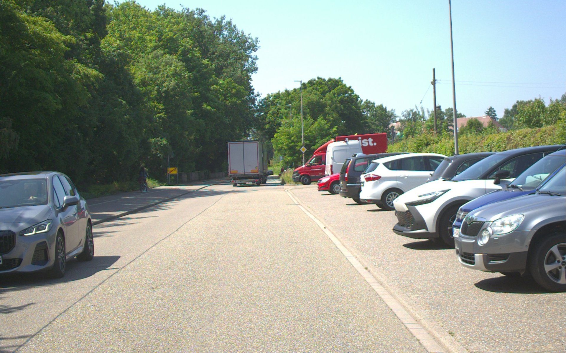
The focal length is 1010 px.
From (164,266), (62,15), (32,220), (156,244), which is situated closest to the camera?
(32,220)

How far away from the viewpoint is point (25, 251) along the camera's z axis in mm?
13725

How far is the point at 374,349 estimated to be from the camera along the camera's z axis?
8423mm

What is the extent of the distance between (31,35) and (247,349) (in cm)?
3759

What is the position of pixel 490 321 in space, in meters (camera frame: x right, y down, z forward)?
(1.99, 1.40, 9.60)

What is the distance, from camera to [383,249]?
17.3 meters

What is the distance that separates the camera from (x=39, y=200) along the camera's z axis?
1554cm

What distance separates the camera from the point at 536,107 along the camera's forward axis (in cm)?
3995

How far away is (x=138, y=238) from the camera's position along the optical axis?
21.9 meters

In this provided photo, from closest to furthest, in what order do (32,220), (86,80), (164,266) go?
1. (32,220)
2. (164,266)
3. (86,80)

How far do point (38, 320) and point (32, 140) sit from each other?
3668 centimetres

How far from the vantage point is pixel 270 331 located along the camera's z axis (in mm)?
9290

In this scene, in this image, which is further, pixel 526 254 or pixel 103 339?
pixel 526 254

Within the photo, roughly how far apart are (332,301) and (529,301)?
214 centimetres

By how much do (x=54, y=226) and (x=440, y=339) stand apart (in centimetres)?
672

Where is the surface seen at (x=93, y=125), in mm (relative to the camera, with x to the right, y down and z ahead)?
(-9525, -2392, 51200)

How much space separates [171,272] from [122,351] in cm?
597

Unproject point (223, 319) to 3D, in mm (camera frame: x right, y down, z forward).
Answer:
(-567, 1442, 10003)

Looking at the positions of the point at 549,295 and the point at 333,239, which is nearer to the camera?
the point at 549,295

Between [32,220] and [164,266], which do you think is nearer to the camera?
[32,220]

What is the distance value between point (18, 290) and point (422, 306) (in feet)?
17.5

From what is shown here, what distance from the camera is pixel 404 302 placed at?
11305 mm

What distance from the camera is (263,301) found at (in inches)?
444
